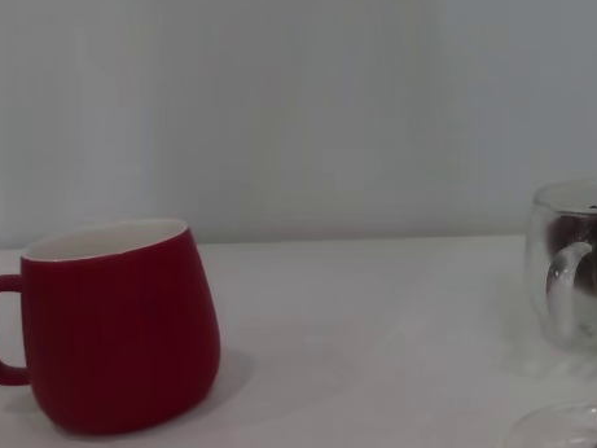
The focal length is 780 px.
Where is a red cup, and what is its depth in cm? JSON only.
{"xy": [112, 325], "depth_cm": 34.9}
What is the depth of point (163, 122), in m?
0.688
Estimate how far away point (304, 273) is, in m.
0.581
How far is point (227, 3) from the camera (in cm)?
64.9
